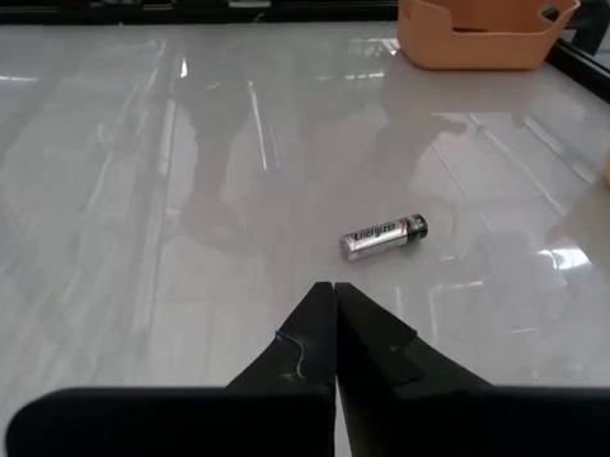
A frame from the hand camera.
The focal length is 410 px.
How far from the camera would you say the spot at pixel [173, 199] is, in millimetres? 251 millimetres
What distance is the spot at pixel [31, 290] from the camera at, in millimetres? 196 millimetres
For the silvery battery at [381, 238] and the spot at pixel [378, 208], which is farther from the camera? the spot at pixel [378, 208]
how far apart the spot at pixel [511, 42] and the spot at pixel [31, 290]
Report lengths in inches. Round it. 17 inches
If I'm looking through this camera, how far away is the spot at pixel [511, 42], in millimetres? 389 millimetres
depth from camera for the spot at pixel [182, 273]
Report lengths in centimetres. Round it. 21 centimetres
